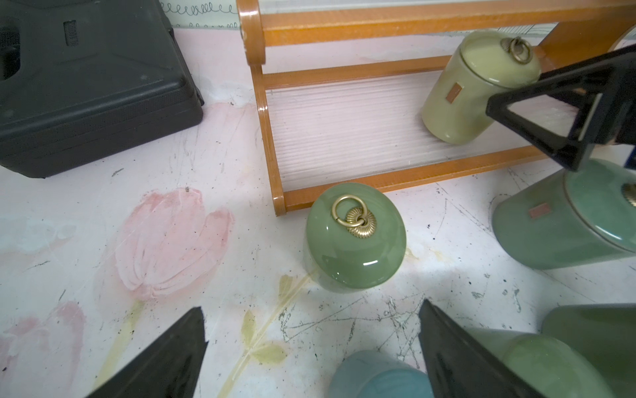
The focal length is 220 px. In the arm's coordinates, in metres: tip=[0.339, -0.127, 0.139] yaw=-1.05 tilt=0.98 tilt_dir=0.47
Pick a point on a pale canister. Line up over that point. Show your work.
Pale canister: at (477, 93)
Spot straight below the gripper: (304, 322)
Offset right in the image ≈ 0.165 m
Offset up in the image ≈ 0.188 m
Image right, in the arm's axes = (cos(yaw), sin(yaw)) = (cos(-1.05), sin(-1.05)) = (0.498, -0.867)
Image up, in the arm's axes = (-sin(yaw), cos(yaw)) = (0.867, 0.498)
Move = offset right × image right + offset up × image up = 0.165 × (0.498, -0.867) + 0.188 × (0.867, 0.498) = (0.245, -0.049) m
Target = tip + move = (0.339, -0.127) + (0.245, -0.049) = (0.584, -0.176) m
Length of the move = √(0.245² + (-0.049)²) = 0.250 m
Lined up before moving (within 0.02 m)? 0.250 ≥ 0.02, so no
